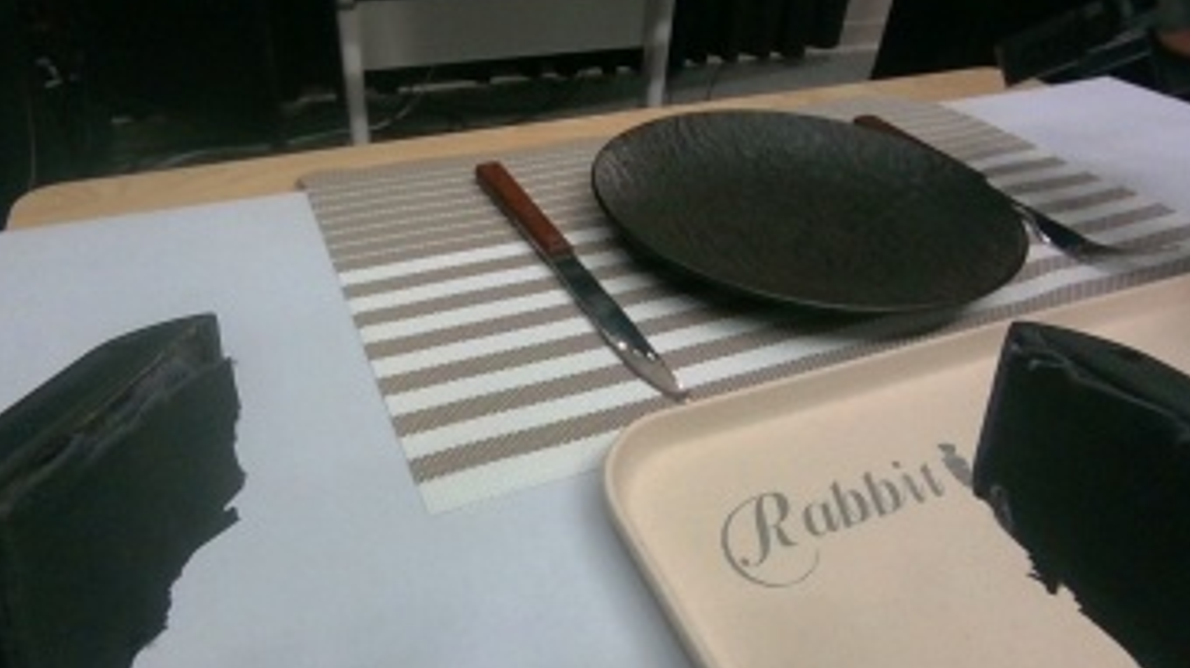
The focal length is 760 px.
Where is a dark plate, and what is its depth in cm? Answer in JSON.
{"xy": [803, 208], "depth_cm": 39.8}
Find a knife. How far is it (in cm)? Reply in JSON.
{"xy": [617, 327], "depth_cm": 31.9}
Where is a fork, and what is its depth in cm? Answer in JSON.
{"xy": [1058, 236], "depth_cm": 39.7}
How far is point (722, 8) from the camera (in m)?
2.40
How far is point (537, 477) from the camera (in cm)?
25.5
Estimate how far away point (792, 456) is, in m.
0.26
